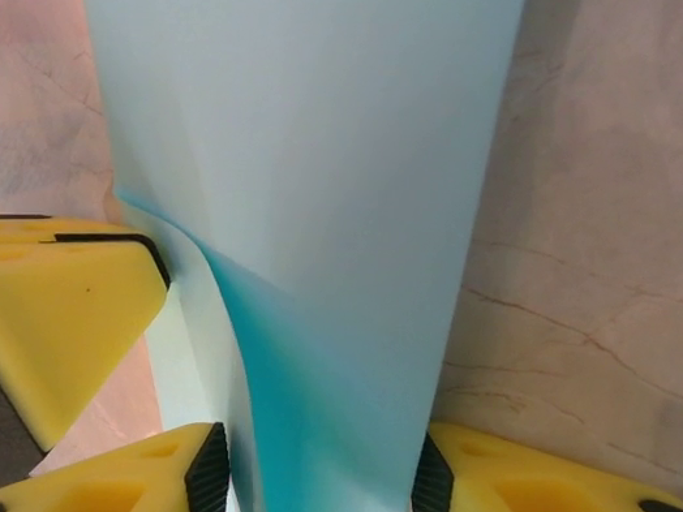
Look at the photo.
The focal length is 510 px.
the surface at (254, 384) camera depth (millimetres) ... 99
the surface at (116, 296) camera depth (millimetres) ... 100
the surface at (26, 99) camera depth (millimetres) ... 133
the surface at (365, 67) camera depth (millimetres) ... 69
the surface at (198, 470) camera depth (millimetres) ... 74
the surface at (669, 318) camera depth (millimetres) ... 63
